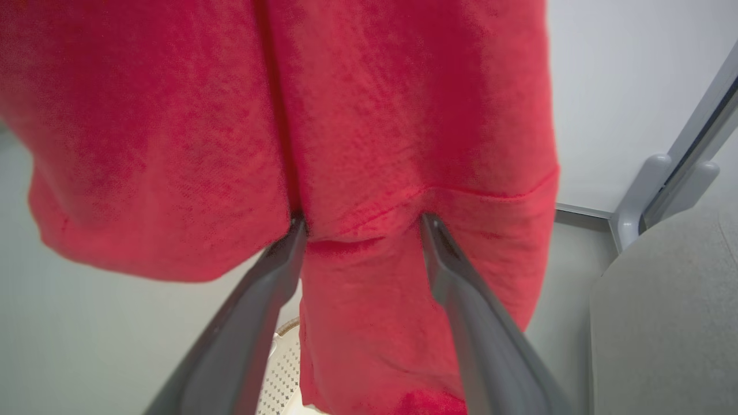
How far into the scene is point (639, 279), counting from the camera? That's 0.299 m.
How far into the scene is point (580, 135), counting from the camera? That's 0.546 m.
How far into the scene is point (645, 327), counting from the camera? That's 0.264 m.
